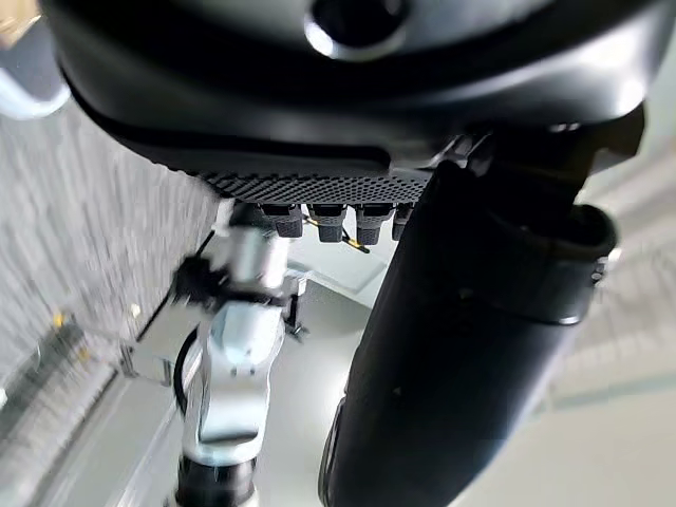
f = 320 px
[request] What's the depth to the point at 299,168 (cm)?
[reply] 6.7 cm.
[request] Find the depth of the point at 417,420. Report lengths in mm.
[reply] 84 mm.
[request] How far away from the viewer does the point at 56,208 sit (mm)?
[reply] 982 mm.
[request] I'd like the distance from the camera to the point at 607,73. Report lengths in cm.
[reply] 4.9 cm.
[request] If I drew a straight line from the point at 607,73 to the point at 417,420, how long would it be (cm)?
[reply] 8.1 cm.
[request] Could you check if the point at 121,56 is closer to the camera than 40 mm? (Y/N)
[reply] N.
